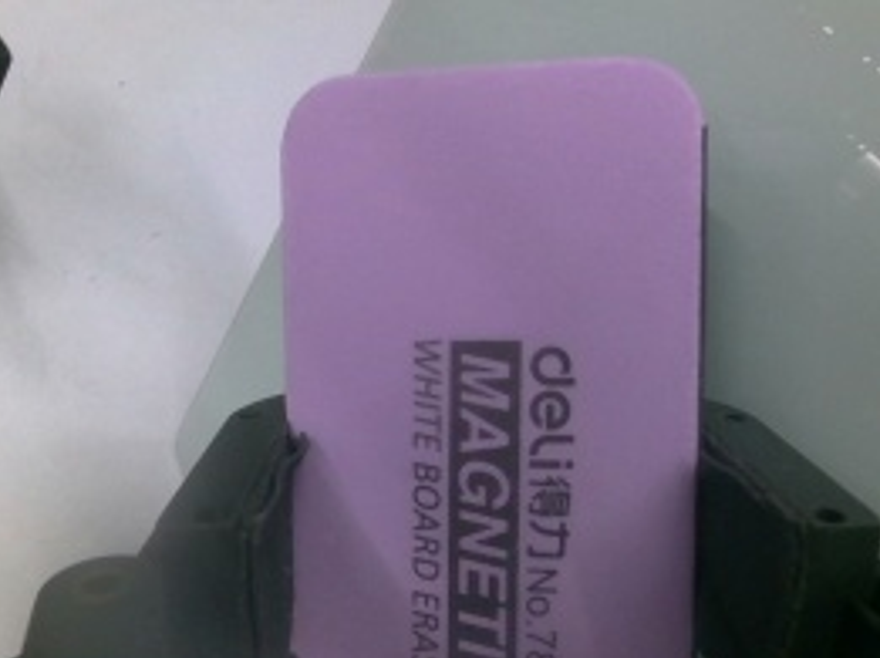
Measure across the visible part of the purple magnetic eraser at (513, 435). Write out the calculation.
Real size ≈ 4.6 cm
Endpoints: (305, 435), (696, 435)
Size in pixels = 696 - 305 = 391 px
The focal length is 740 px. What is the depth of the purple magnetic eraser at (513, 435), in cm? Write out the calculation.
Distance from the camera = focal length × real size / size in pixels = 740 × 4.6 / 391 = 8.7 cm
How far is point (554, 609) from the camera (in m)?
0.086
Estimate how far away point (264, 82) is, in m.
0.356
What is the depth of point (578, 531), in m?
0.086
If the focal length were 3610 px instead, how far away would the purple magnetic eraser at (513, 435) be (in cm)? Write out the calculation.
Distance from the camera = focal length × real size / size in pixels = 3610 × 4.6 / 391 = 42.5 cm
